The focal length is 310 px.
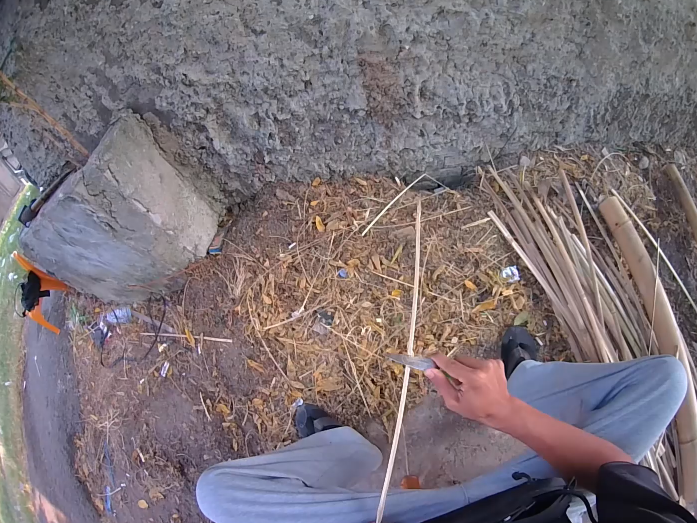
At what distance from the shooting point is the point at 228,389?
33.75 inches

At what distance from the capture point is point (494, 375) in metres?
0.362

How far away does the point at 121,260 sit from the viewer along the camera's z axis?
788 millimetres

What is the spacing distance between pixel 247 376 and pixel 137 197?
601 millimetres

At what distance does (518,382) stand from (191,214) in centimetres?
105.1

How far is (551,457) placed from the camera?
0.288m

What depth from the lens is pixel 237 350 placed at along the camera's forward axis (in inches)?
34.73

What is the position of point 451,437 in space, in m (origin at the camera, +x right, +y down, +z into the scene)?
(0.255, 0.457, 0.673)

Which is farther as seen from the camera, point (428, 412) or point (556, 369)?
point (428, 412)

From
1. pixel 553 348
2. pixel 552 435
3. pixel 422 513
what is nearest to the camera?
pixel 552 435

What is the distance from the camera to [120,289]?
3.135ft

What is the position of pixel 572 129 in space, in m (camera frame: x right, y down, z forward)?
(0.759, -0.479, 0.794)

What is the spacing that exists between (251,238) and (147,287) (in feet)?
1.505

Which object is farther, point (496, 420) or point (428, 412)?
point (428, 412)

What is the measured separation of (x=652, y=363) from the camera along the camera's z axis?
296 mm

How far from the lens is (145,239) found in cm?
75.3

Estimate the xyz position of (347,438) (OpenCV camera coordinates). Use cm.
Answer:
(-1.3, 43.1, 67.0)

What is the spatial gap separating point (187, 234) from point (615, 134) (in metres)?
1.571

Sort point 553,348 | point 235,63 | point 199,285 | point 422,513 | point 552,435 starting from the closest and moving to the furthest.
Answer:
1. point 552,435
2. point 422,513
3. point 235,63
4. point 553,348
5. point 199,285

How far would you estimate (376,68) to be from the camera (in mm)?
662

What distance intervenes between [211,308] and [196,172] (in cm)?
43.8

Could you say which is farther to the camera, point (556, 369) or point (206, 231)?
point (206, 231)

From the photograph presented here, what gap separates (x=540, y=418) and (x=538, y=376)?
0.972 ft
